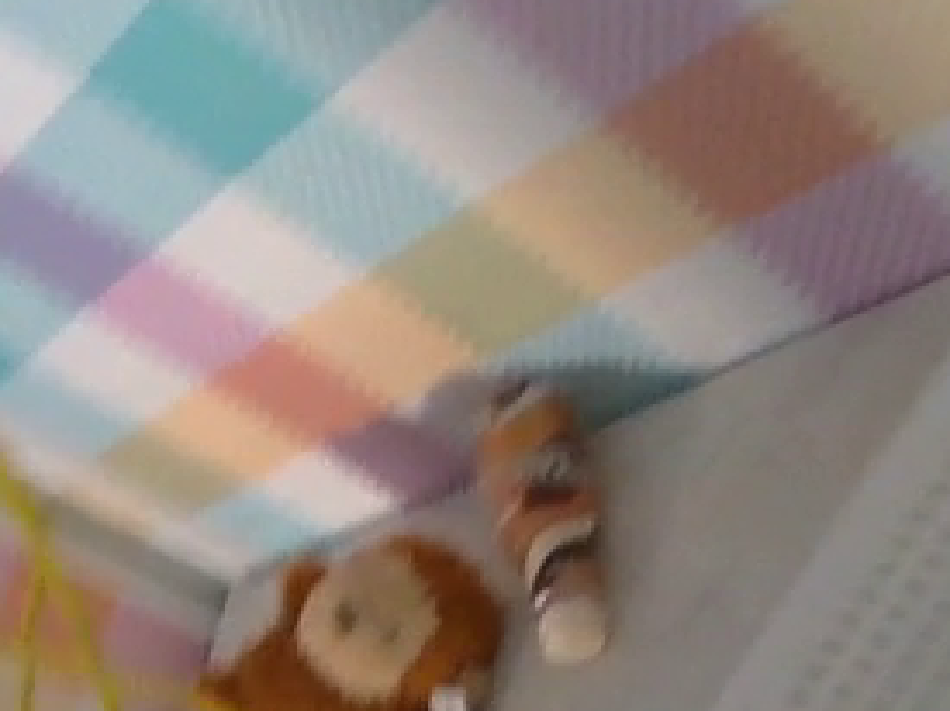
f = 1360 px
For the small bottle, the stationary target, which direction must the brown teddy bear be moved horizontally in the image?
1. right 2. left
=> 1
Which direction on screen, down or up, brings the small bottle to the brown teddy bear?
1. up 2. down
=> 2
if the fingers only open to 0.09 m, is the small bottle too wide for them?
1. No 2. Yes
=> 1
